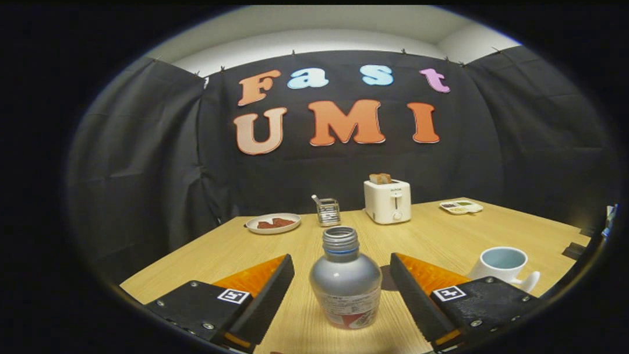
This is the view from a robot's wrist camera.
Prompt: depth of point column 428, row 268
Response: 3.7 in

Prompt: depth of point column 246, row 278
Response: 4.0 in

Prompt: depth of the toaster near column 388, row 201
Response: 21.7 in

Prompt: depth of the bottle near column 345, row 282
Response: 5.4 in

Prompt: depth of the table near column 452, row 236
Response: 14.7 in

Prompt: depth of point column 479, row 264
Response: 6.2 in

